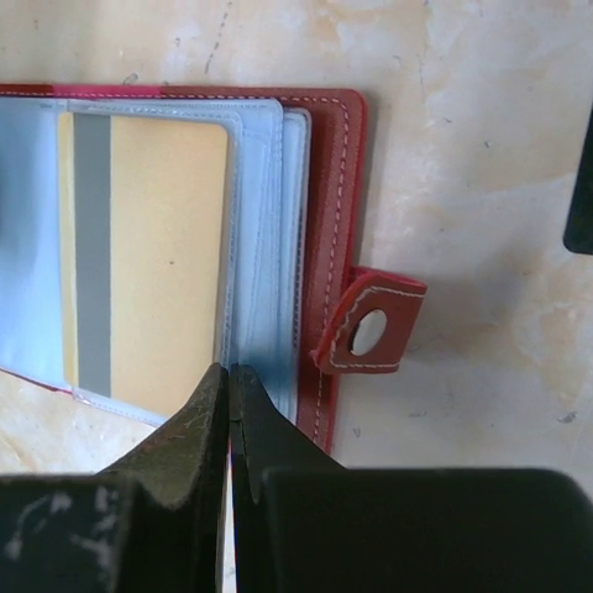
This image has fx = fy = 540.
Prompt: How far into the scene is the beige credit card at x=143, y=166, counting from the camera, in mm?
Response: It's about 147 millimetres away.

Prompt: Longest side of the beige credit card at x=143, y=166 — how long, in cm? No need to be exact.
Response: I'd guess 9 centimetres.

